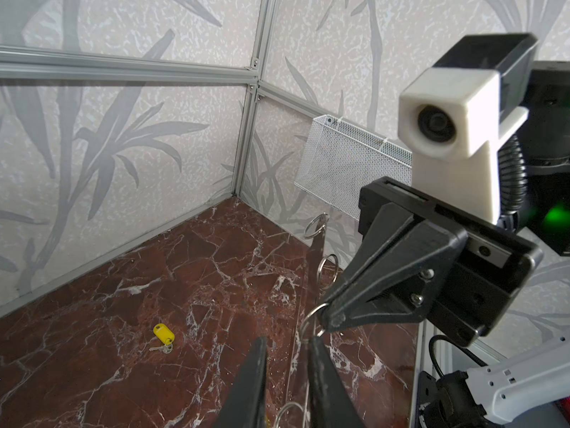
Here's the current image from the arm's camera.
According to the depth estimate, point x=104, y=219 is 55.7 centimetres from the camera.
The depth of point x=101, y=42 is 40.1 centimetres.
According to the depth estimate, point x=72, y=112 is 41.5 centimetres from the camera.
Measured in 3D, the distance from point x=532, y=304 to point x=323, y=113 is 70.0 centimetres.
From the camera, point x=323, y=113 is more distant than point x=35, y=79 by 30.4 centimetres.
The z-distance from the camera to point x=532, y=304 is 58.8 centimetres.
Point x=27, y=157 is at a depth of 39.3 centimetres.
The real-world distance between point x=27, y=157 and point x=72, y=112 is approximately 9.6 centimetres.
